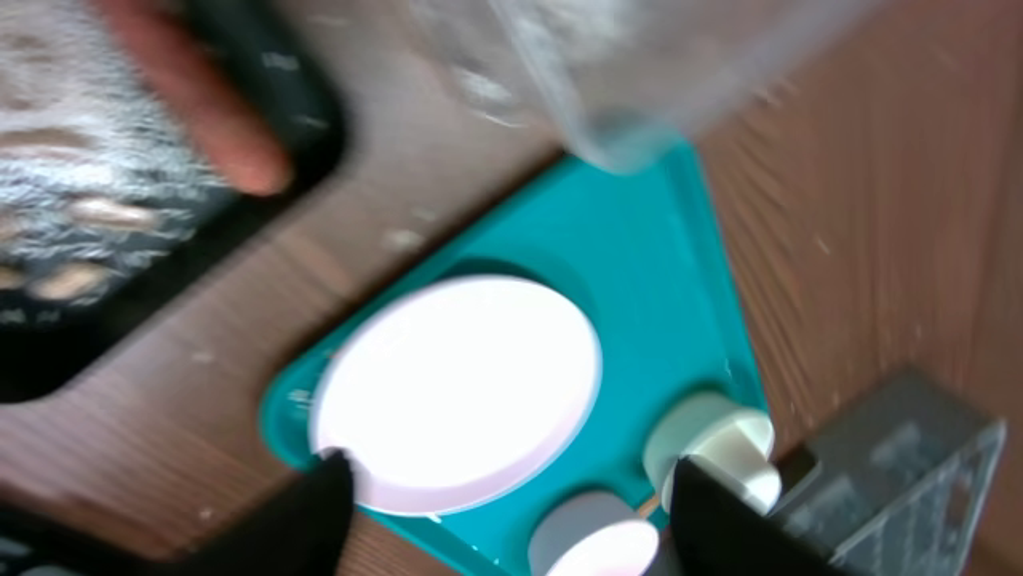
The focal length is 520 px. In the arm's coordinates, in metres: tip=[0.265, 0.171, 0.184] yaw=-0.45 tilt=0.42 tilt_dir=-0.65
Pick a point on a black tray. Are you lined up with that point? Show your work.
Black tray: pixel (246, 34)
Where the gripper would land: (349, 166)
Offset right in the picture ~ -0.032 m
Offset up in the picture ~ 0.059 m
Picture right, in the arm's axes = (cos(yaw), sin(yaw)) = (cos(-0.45), sin(-0.45)) = (0.900, -0.435)
Picture up, in the arm's axes = (-sin(yaw), cos(yaw)) = (0.435, 0.900)
Move = offset right * picture right + offset up * picture up = -0.032 * (0.900, -0.435) + 0.059 * (0.435, 0.900) = (-0.003, 0.067) m
Goal = tip + move = (0.265, 0.171) + (-0.003, 0.067) = (0.262, 0.238) m
Distance to move = sqrt((-0.003)**2 + 0.067**2) = 0.067 m
Lined up (within 0.02 m)? 0.067 >= 0.02, so no
